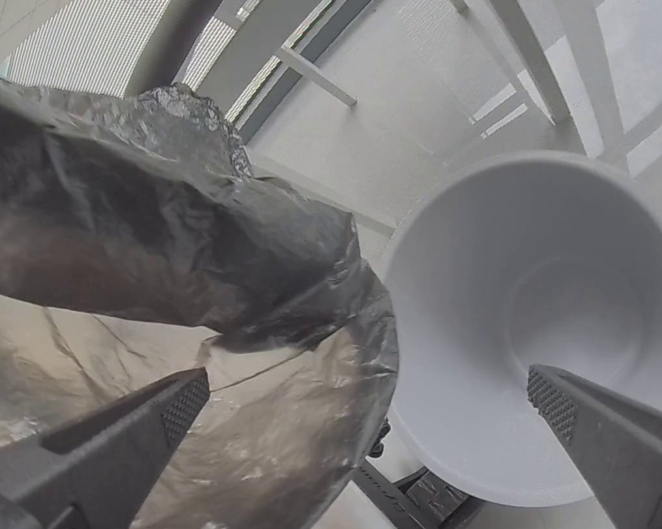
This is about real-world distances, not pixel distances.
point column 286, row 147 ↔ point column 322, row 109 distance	15.8 centimeters.
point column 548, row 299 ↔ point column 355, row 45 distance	79.3 centimeters.
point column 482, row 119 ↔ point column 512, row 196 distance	32.7 centimeters.
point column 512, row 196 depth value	23.6 centimeters.
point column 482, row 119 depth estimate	48.4 centimeters.
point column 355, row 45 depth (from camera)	78.9 centimeters.
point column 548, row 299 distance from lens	36.9 centimeters.
